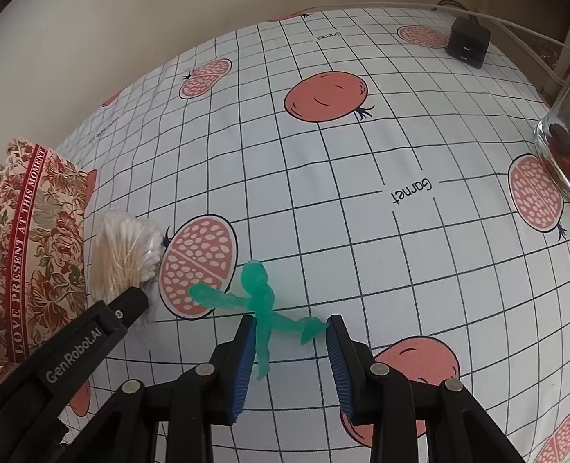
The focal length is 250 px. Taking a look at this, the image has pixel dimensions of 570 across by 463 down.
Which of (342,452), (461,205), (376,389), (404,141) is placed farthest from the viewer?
(404,141)

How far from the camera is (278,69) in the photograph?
211 mm

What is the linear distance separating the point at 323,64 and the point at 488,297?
23.4 centimetres

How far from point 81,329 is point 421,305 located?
18.7 centimetres

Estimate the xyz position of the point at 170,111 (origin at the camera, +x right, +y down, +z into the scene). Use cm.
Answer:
(-12.3, -13.4, 23.1)

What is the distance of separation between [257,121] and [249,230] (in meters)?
0.094

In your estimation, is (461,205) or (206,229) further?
(206,229)

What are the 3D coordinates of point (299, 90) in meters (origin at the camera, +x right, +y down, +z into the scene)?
(0.012, -0.123, 0.193)

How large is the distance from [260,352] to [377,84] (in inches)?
8.71

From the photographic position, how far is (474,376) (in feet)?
0.311

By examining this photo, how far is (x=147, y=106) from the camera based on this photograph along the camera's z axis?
9.93 inches

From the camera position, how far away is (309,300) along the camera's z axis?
0.444ft

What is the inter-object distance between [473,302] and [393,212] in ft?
0.240

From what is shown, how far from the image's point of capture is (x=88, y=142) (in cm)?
28.0

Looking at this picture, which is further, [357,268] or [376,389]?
[357,268]

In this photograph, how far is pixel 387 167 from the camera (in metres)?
0.151

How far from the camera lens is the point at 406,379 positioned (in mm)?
64

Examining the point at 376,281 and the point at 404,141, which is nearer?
the point at 376,281

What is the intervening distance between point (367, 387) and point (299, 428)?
0.257 ft

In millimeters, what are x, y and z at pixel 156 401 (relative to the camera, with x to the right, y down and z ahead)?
(-41, 52, 58)

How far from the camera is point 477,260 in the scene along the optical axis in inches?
4.62

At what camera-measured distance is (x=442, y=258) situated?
0.124 m

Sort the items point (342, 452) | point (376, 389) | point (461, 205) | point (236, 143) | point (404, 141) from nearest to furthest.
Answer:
point (376, 389), point (342, 452), point (461, 205), point (404, 141), point (236, 143)
